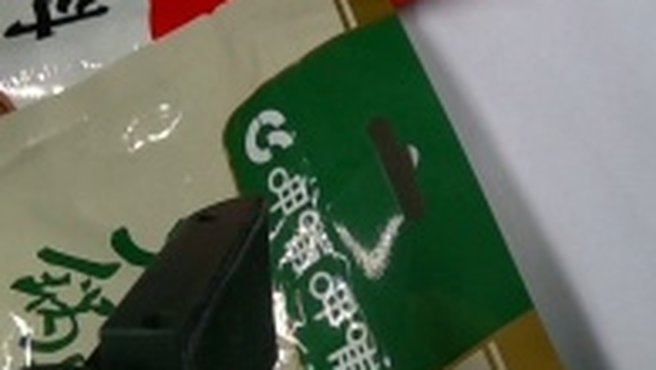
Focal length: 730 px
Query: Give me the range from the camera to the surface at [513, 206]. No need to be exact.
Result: 15 centimetres
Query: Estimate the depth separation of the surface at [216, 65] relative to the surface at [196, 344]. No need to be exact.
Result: 10 centimetres
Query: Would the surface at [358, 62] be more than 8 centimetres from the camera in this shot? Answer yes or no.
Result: Yes
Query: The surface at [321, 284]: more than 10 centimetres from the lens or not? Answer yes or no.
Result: Yes
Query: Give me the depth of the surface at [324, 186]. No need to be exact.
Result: 15 centimetres
